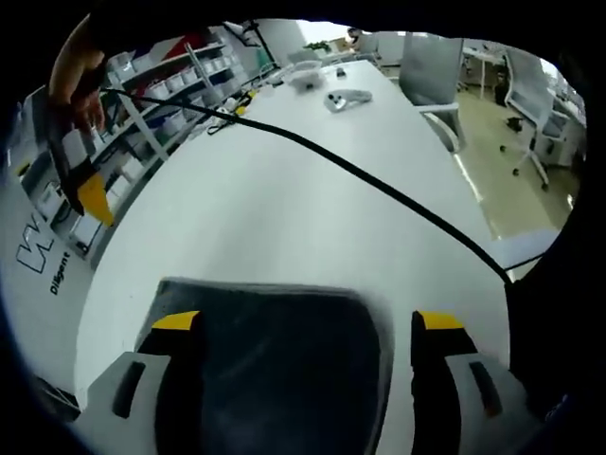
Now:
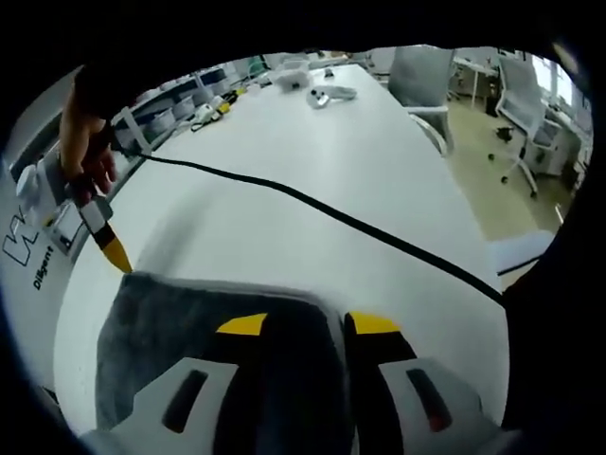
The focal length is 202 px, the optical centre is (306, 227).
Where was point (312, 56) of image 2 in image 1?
[320, 52]
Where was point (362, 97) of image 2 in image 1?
[377, 99]
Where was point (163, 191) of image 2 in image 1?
[189, 197]
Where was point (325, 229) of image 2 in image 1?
[356, 234]
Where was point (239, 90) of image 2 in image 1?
[251, 91]
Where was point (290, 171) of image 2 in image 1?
[318, 178]
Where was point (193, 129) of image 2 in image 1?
[210, 132]
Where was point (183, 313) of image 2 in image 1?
[230, 313]
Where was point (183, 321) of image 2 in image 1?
[231, 321]
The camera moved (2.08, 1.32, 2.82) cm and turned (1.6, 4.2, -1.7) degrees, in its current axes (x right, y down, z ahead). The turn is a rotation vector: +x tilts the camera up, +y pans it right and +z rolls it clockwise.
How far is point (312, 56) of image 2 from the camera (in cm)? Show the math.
Same point in image 1: (320, 52)
Lens distortion: too large to triangulate
Depth by eye ≈ 218.3 cm
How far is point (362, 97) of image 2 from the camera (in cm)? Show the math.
Same point in image 1: (377, 99)
Lens distortion: too large to triangulate
Depth by eye ≈ 44.4 cm
